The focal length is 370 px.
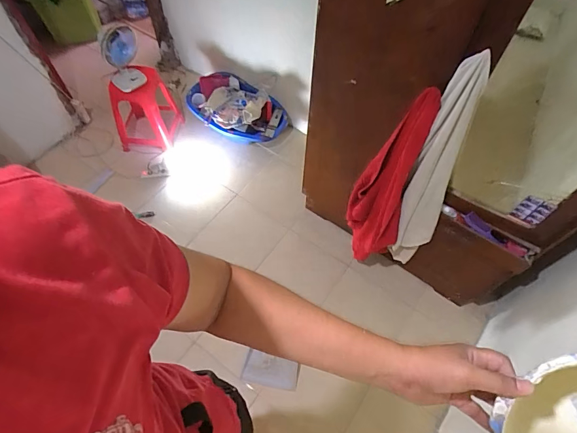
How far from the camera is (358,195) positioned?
1.54m

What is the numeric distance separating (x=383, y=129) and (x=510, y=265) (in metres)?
0.73

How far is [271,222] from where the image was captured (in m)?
2.23

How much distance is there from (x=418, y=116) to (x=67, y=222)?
3.781 ft

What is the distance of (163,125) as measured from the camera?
106.74 inches

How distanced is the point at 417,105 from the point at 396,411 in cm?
127.5

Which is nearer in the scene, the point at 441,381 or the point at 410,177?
the point at 441,381

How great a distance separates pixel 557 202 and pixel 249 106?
5.690 ft

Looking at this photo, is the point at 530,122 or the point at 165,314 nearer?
the point at 165,314

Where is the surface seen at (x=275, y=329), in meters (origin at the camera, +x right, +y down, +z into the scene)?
(-0.015, 0.129, 0.428)

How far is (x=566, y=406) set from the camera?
0.52 meters

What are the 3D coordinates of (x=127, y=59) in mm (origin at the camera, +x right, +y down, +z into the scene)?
(-1063, -1037, 2464)

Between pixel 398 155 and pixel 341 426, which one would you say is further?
pixel 341 426

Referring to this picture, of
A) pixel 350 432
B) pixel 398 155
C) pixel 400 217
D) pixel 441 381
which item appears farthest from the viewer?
pixel 350 432

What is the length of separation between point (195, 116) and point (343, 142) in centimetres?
139.7

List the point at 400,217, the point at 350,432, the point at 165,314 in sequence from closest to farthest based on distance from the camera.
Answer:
the point at 165,314 → the point at 400,217 → the point at 350,432

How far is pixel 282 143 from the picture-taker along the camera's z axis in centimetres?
236.3

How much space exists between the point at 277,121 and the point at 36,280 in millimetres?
2203

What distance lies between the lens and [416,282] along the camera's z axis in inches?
77.42

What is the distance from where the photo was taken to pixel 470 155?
5.686 ft

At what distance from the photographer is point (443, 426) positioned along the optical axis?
150.1cm

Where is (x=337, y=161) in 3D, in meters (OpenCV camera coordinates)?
(0.239, -0.267, 1.830)

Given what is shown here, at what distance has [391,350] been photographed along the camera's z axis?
0.41 m
